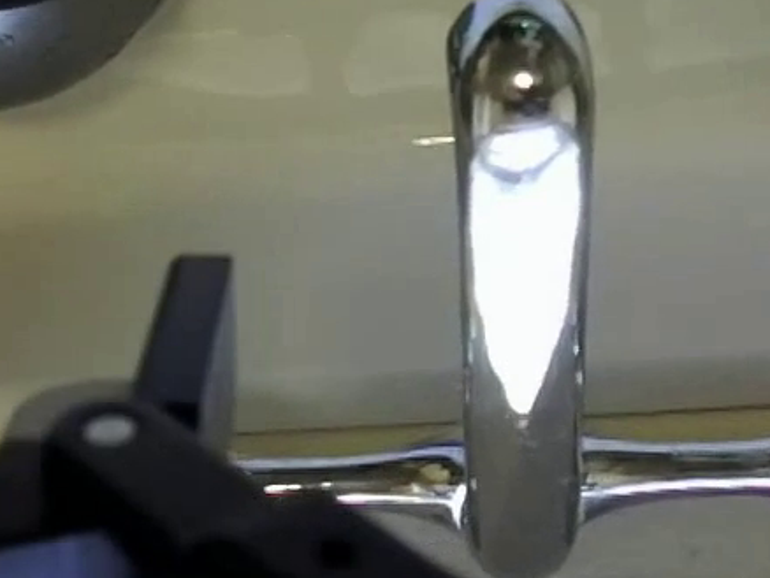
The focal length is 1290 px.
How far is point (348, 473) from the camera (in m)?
0.37
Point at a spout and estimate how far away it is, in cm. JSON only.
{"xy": [521, 86], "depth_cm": 24.8}
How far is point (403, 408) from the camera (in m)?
0.53
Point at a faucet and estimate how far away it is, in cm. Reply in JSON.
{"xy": [512, 482], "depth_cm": 30.4}
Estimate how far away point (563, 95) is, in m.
0.25
